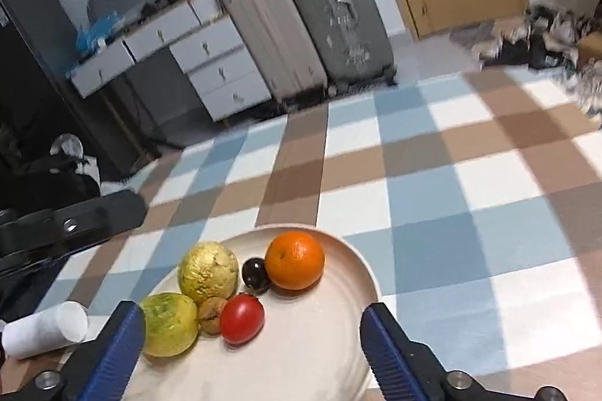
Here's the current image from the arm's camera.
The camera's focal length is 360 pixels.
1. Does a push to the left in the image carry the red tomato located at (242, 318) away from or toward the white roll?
toward
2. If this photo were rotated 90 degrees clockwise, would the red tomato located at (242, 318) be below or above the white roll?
below
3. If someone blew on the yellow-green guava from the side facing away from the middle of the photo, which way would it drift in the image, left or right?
right
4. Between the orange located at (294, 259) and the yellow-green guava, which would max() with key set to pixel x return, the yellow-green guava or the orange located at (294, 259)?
the orange
